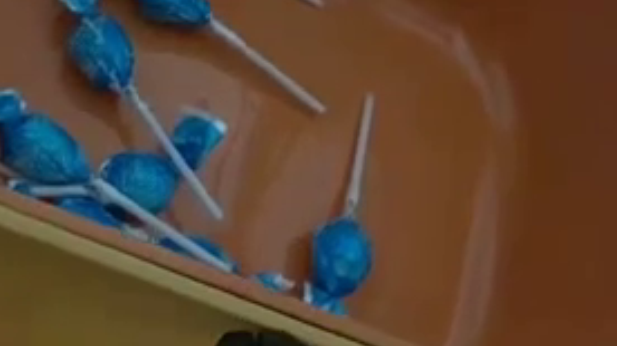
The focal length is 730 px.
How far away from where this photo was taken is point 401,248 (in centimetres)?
27.0

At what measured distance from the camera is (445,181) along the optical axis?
0.948ft

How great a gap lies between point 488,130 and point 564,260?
65mm

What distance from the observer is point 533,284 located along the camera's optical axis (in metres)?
0.269

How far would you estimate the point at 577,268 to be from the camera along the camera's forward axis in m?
0.259

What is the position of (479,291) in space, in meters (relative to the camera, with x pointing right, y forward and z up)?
(0.062, 0.278, -0.044)

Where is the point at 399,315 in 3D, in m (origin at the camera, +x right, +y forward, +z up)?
(0.031, 0.260, -0.050)

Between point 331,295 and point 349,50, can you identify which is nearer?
point 331,295

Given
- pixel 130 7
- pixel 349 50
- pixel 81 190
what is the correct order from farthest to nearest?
pixel 349 50 > pixel 130 7 > pixel 81 190

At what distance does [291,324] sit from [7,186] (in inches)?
5.46

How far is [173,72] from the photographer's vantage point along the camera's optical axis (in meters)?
0.252

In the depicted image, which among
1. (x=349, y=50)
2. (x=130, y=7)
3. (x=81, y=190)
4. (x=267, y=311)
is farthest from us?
(x=349, y=50)

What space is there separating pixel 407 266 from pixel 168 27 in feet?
0.396

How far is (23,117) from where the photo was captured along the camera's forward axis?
0.217m

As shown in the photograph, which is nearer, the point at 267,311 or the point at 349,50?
the point at 267,311

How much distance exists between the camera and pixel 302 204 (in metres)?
0.258

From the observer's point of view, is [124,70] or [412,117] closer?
[124,70]

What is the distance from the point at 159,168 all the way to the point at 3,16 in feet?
0.240

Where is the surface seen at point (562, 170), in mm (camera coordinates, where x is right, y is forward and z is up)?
(90, 282, 0)

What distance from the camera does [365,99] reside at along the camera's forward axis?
28.4cm

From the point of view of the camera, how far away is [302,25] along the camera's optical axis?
0.283 meters

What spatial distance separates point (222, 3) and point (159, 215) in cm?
8.7

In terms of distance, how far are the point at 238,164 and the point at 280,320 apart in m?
0.143
